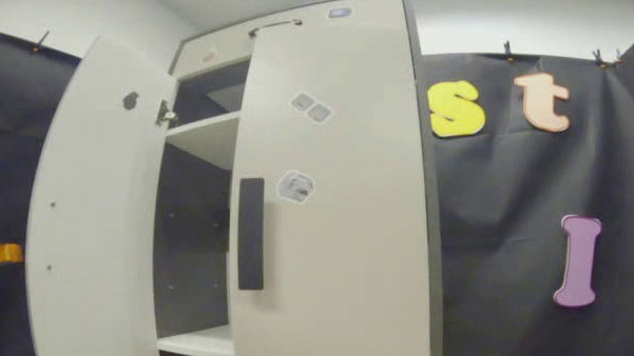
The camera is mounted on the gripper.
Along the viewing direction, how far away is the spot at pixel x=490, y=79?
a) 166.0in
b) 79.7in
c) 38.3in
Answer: c
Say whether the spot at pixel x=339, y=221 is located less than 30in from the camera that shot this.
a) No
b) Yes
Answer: b
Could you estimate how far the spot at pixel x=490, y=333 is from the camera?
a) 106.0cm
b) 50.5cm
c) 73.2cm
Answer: c
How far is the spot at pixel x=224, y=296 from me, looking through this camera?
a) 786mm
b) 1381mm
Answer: a
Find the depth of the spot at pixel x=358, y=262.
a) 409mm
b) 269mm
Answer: a
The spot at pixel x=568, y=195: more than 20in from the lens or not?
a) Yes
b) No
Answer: a
